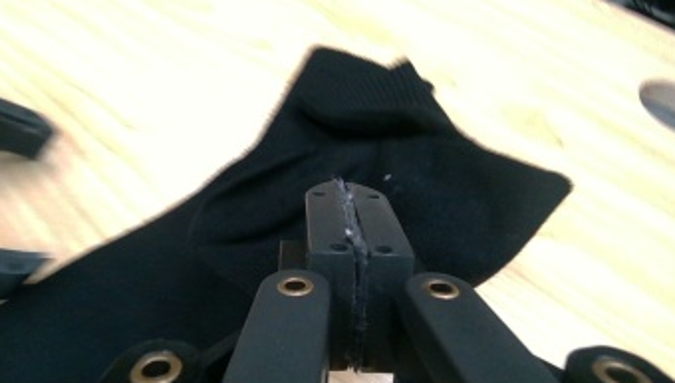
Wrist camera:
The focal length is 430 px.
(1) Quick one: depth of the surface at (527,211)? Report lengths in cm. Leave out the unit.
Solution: 20.9
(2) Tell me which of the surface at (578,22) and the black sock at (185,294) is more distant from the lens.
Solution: surface at (578,22)
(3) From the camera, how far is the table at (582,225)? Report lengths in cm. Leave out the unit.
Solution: 21.7
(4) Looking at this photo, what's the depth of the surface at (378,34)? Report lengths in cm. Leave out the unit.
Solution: 28.0
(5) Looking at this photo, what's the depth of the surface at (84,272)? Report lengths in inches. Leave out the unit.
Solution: 6.3
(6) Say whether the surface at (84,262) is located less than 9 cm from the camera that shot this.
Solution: no
